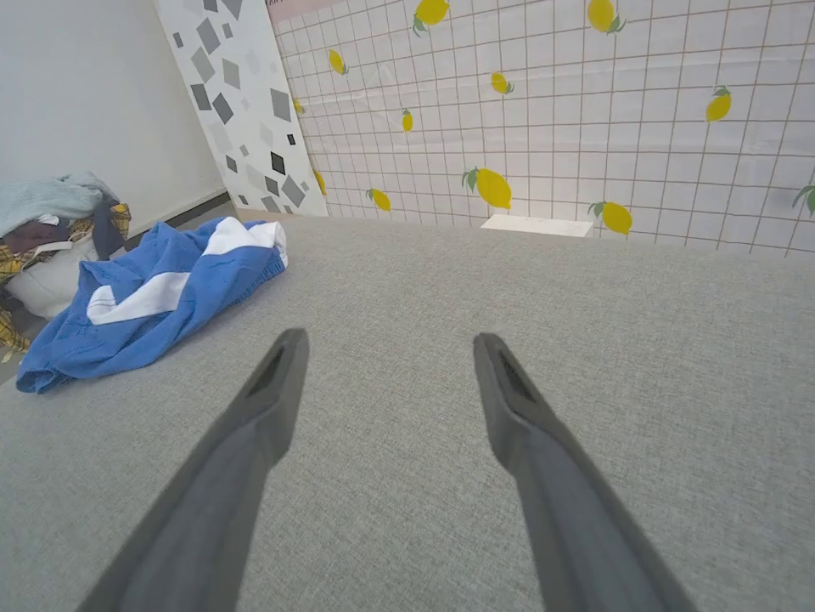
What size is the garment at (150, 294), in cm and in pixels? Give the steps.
True span ~ 25.1 cm
Edge pixels: (24, 359), (282, 227)
Apparent span = sqrt((282 - 24)**2 + (359 - 227)**2) = 290 px
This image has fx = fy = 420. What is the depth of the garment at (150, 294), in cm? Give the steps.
Distance from the camera = focal length * true span / apparent span = 420 * 25.1 / 290 = 36.4 cm
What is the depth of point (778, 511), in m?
0.157
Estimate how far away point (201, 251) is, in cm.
40.1
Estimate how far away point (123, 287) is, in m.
0.370
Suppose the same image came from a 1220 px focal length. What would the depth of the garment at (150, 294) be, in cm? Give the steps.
Distance from the camera = focal length * true span / apparent span = 1220 * 25.1 / 290 = 105.6 cm
